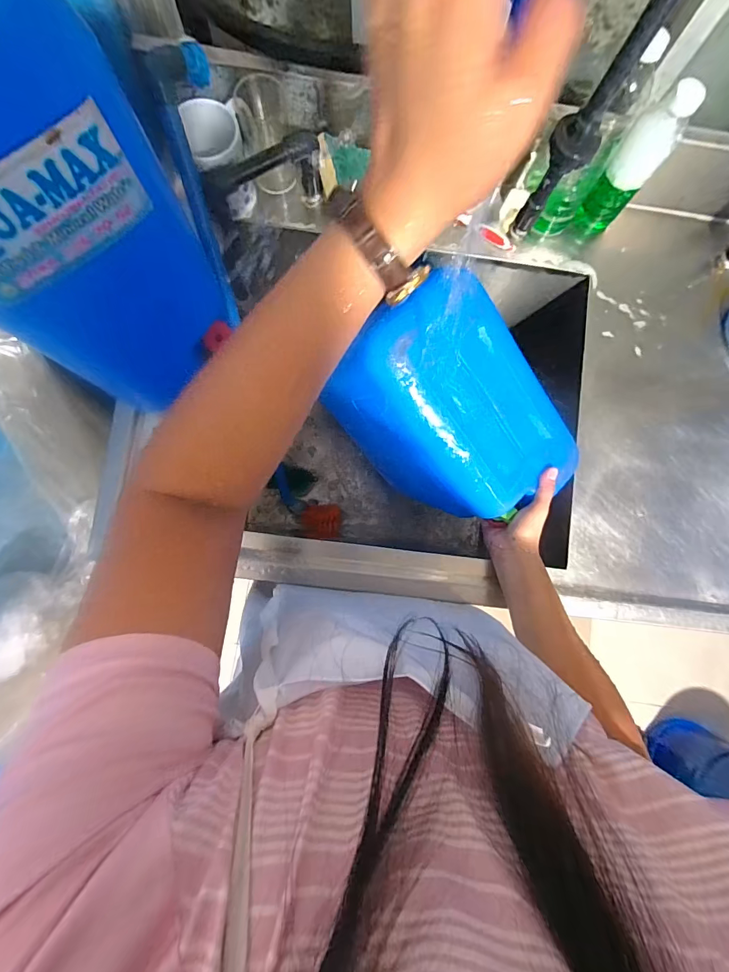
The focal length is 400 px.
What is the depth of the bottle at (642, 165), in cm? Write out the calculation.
Edges: (698, 79), (573, 235)
Real size ≈ 24.8 cm
Size in pixels = √((698 − 573)² + (235 − 79)²) = 200 px
Distance = focal length × real size ÷ size in pixels = 400 × 24.8 ÷ 200 = 49.6 cm
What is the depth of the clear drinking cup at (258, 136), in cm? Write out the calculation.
Edges: (253, 72), (278, 196)
Real size ≈ 16.3 cm
Size in pixels = √((278 − 253)² + (196 − 72)²) = 126 px
Distance = focal length × real size ÷ size in pixels = 400 × 16.3 ÷ 126 = 51.7 cm
